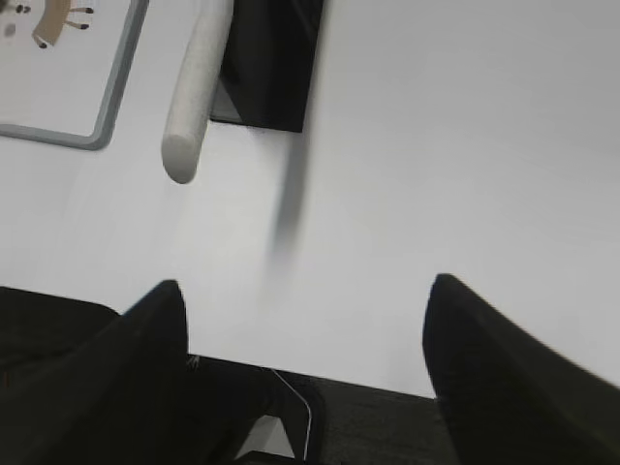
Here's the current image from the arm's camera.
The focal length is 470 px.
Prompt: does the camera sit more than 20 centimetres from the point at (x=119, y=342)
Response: nope

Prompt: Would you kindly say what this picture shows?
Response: It shows a white tabletop with a pale rod-shaped object beside a black block and part of a grey-rimmed item, viewed past two dark gripper fingers.

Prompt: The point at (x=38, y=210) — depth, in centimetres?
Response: roughly 39.5 centimetres

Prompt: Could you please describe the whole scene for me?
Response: A mostly bare white tabletop is seen from above, with a black block-like object and a pale rounded rod near the top. Part of a white, grey-rimmed item with a small printed or painted design shows in the top left corner. Two blurry dark gripper fingers reach in from the bottom, and the area beyond the table edge is dark.

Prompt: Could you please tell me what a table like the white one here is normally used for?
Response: It is normally used as a flat surface for placing things or working on.

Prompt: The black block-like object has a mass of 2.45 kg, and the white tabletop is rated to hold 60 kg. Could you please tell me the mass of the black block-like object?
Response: The black block-like object has a mass of 2.45 kg.

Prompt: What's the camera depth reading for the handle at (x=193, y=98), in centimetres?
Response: roughly 24.2 centimetres

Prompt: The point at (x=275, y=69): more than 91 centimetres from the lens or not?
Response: nope

